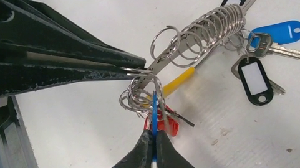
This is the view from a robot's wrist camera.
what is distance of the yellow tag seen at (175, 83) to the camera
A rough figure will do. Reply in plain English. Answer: 24 centimeters or so.
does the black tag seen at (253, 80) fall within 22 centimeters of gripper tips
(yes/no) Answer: Yes.
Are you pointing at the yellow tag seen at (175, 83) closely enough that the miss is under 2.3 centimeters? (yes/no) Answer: No.
